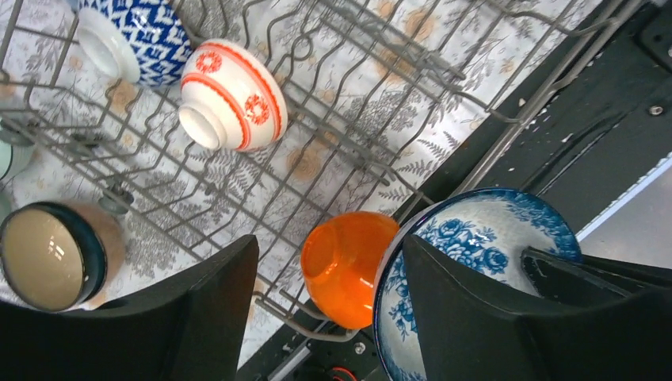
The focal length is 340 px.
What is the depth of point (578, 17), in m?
0.32
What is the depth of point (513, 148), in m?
0.35
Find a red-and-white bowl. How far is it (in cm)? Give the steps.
Pixel: (231, 111)
Endpoints: (231, 149), (236, 45)
Apparent span = sqrt((236 - 231)**2 + (149 - 45)**2) = 104 px
Actual span ~ 9.2 cm
Distance from the camera = focal length * actual span / apparent span = 340 * 9.2 / 104 = 30.1 cm
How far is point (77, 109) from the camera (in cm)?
42.0
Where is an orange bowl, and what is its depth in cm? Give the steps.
Pixel: (346, 245)
Endpoints: (328, 317), (358, 212)
Apparent span = sqrt((358 - 328)**2 + (317 - 212)**2) = 109 px
Actual span ~ 9.9 cm
Distance from the camera = focal length * actual span / apparent span = 340 * 9.9 / 109 = 30.9 cm
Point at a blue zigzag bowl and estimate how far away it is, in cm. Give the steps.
Pixel: (131, 35)
Endpoints: (80, 44), (189, 44)
Apparent span = 189 - 80 = 109 px
Actual span ~ 9.8 cm
Distance from the camera = focal length * actual span / apparent span = 340 * 9.8 / 109 = 30.6 cm
